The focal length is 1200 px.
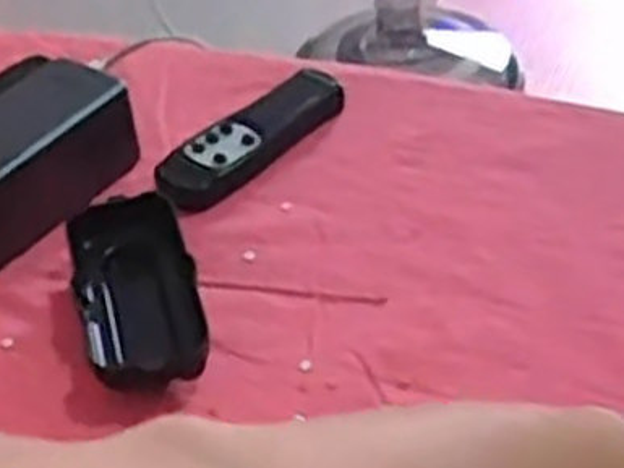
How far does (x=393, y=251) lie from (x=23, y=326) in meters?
0.176

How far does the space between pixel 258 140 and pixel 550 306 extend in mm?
174

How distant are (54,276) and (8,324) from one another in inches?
1.44

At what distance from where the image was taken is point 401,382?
50.4 centimetres

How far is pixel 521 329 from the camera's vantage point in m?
0.532

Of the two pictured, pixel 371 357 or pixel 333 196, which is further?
pixel 333 196

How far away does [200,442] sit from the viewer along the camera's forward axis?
23.7cm

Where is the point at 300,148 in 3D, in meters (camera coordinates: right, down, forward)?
(-0.006, -0.045, 0.638)

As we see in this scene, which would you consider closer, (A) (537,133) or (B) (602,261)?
(B) (602,261)

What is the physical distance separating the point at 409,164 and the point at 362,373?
0.509 ft

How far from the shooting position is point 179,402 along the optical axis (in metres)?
0.504

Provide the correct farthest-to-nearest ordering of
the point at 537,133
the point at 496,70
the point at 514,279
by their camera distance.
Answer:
the point at 496,70
the point at 537,133
the point at 514,279

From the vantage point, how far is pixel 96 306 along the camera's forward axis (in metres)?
0.545

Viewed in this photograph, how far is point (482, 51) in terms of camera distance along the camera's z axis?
5.227 ft

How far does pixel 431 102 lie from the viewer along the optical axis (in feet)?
2.192

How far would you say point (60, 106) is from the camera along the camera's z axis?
0.601 m

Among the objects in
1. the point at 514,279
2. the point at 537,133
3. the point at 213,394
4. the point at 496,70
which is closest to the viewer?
the point at 213,394

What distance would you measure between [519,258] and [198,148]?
0.171m

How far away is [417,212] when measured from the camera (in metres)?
0.600

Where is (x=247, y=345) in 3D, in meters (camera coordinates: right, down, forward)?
(-0.028, 0.049, 0.529)

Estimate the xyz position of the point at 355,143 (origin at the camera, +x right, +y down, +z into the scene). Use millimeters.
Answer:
(23, -48, 643)

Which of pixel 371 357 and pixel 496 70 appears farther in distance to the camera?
pixel 496 70

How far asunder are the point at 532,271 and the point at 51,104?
24.8 centimetres
